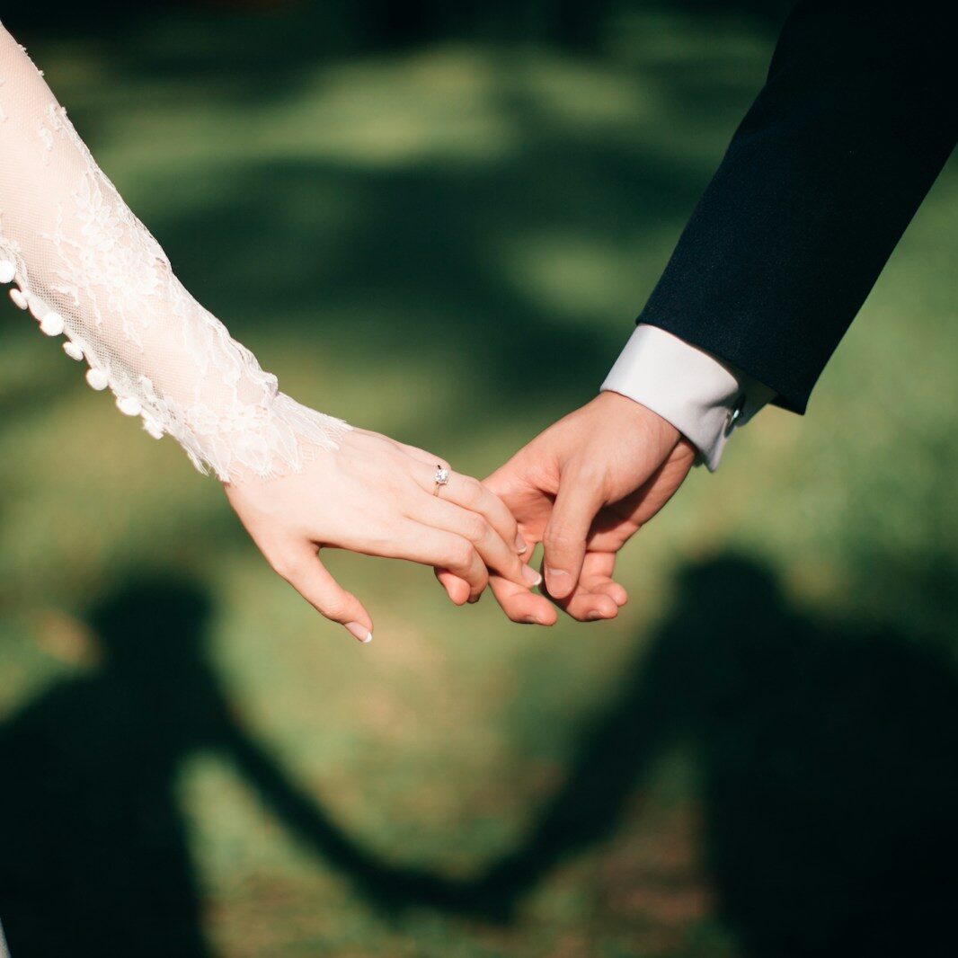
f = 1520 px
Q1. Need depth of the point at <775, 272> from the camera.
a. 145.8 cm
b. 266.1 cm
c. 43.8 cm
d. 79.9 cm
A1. d

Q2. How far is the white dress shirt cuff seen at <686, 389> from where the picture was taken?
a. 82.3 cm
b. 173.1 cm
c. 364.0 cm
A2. a

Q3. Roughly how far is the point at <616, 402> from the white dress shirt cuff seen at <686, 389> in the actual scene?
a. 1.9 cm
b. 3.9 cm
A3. b

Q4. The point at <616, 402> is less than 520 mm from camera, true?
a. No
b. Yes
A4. a

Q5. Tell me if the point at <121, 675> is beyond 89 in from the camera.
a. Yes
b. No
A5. b

